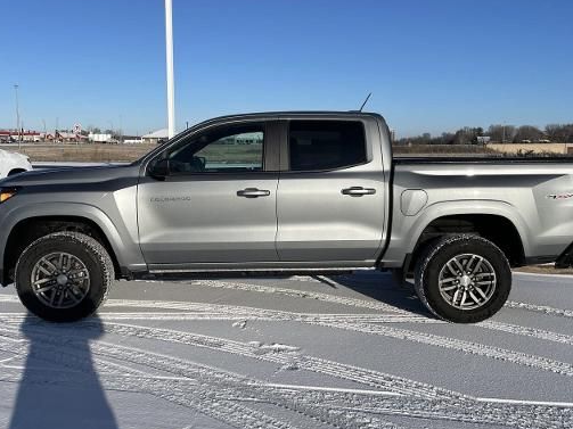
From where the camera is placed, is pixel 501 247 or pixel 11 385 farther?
pixel 501 247

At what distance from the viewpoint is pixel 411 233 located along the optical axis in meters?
4.96

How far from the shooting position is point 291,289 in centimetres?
607

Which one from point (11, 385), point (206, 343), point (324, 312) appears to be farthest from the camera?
point (324, 312)

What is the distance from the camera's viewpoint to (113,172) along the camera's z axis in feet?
16.4

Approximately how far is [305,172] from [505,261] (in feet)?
6.35

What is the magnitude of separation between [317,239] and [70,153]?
148 feet

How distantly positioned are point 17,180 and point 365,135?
3.20 metres

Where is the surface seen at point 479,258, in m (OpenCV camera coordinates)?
(1.72, 0.40, 4.89)

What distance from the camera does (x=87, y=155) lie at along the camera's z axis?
44000 millimetres

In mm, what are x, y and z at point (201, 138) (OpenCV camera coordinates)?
(-787, -702, 5054)

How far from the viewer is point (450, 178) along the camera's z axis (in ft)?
16.1

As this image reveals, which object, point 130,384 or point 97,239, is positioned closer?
point 130,384

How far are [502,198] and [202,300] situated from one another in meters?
3.07

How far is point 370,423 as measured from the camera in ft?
10.3

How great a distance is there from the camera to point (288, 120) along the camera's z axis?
5.10m

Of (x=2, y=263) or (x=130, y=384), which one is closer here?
(x=130, y=384)

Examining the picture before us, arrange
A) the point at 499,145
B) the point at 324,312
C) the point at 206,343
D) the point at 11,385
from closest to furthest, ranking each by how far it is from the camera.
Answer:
the point at 11,385
the point at 206,343
the point at 324,312
the point at 499,145

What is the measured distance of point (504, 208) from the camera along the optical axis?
16.0 ft

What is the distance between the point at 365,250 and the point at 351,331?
0.76 meters

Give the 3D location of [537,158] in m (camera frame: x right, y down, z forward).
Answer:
(2.31, -0.51, 5.07)

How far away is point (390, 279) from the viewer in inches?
261

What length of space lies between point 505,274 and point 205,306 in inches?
111
